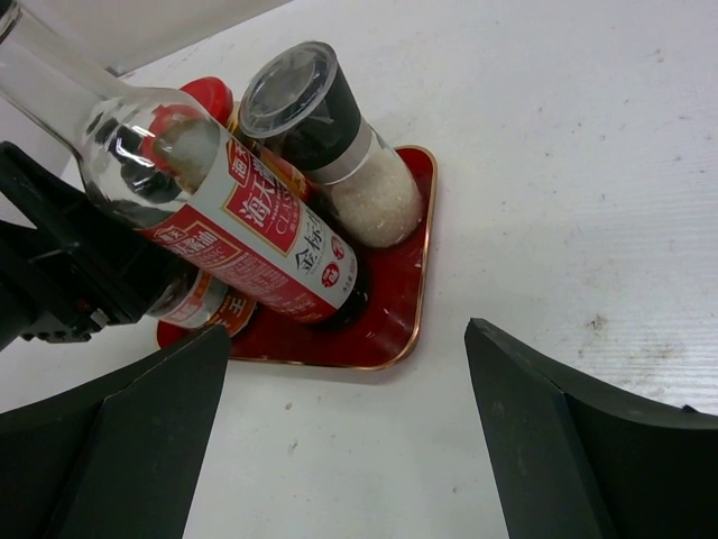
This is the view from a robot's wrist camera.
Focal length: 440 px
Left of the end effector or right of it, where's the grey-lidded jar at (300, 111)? Left
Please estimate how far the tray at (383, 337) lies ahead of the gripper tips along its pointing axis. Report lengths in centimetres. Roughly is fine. 7 cm
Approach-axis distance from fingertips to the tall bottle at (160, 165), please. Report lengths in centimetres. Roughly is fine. 7 cm
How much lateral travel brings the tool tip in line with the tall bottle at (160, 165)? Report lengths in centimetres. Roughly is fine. Left: 8 cm
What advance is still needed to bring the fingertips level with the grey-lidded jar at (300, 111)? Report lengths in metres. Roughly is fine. 0.12 m
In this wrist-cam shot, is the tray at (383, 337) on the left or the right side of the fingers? Right
